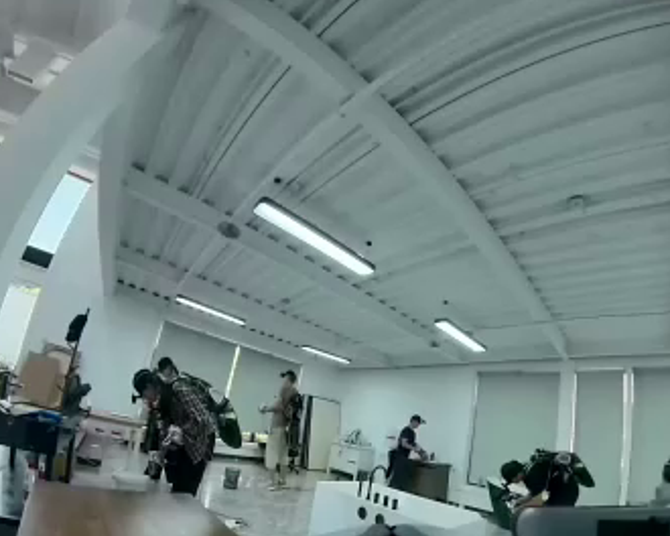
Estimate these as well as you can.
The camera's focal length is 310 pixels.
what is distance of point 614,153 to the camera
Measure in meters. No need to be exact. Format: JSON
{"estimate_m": 1.5}

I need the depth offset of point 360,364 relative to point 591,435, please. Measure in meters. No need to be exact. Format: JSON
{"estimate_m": 2.3}

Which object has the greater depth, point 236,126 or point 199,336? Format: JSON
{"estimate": "point 199,336"}

